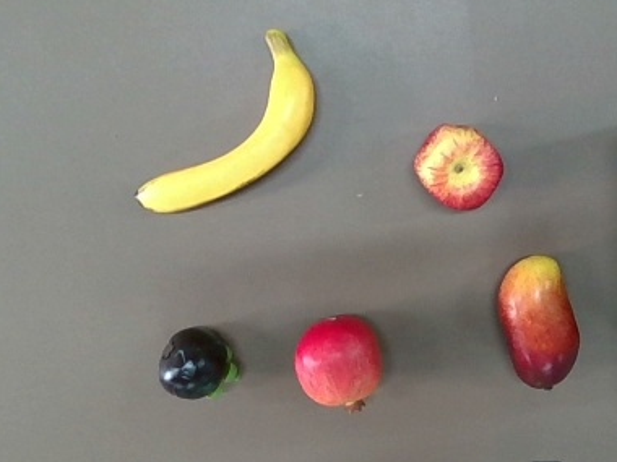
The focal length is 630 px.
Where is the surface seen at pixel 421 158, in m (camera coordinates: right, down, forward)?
(0.091, -0.059, 0.500)

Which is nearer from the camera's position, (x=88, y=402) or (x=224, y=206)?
(x=224, y=206)

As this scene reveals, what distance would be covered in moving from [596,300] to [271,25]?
0.384 m

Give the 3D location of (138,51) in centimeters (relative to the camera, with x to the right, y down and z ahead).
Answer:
(-14.3, -15.4, 56.1)

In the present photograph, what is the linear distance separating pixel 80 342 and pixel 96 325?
0.082 feet

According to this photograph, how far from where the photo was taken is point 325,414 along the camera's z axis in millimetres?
615

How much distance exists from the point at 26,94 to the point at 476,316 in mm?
447

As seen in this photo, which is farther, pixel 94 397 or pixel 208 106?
pixel 94 397

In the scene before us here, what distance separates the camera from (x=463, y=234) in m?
0.560

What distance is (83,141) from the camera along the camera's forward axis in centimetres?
58.5

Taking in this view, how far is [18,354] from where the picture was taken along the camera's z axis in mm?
638

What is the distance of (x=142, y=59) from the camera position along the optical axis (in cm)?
56.3

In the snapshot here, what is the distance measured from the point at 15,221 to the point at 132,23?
21.1 centimetres

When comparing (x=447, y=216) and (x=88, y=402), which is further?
(x=88, y=402)

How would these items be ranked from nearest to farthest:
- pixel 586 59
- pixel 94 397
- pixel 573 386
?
pixel 586 59 → pixel 573 386 → pixel 94 397

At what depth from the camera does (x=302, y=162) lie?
0.564 meters

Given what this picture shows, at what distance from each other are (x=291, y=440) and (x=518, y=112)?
14.99 inches

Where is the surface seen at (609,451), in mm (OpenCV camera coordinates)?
(300, 221, 589)

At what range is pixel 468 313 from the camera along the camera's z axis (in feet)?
1.888

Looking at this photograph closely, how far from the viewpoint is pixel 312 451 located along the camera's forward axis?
2.053ft

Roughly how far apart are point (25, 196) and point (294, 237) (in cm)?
24.5

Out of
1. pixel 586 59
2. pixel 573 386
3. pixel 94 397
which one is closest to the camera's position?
pixel 586 59

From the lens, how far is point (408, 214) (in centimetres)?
56.2
